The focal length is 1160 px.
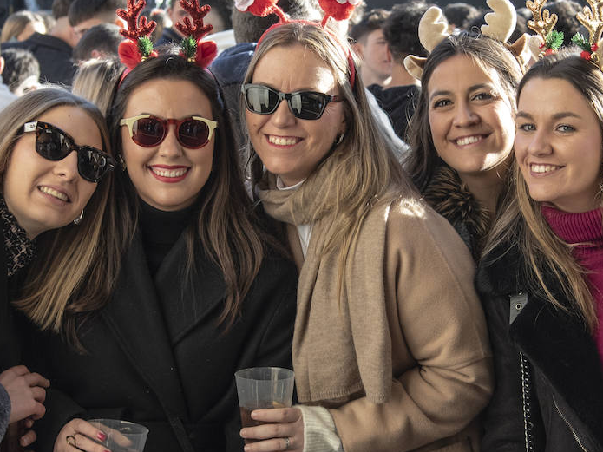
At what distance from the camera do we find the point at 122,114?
292cm

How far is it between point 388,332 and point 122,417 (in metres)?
0.67

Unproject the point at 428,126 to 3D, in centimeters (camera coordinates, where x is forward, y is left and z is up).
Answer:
(325, -35, 28)

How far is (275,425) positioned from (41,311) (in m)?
0.65

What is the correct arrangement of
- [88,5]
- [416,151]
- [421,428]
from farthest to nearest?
[88,5], [416,151], [421,428]

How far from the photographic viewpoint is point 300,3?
4.74 m

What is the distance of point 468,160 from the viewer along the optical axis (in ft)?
10.2

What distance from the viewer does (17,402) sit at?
8.55 ft

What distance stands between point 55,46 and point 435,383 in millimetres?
5789

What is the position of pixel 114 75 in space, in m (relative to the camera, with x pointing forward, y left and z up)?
(3.22, 0.52, 0.42)

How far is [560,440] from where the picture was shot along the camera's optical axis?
2.63 metres

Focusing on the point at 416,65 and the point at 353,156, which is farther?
the point at 416,65

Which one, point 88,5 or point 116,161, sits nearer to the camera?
point 116,161

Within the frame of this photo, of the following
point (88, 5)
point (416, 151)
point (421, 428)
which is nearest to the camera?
point (421, 428)

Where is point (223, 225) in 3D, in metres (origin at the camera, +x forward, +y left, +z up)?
(2.86, 0.19, 0.00)

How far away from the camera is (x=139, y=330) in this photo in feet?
9.11

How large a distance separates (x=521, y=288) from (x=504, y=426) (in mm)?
327

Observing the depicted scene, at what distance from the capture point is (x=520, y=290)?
270 centimetres

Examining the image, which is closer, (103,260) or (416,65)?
(103,260)

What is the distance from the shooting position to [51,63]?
7.76 m

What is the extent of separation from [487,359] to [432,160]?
28.4 inches

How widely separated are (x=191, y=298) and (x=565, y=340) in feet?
2.90

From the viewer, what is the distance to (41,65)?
25.5 feet
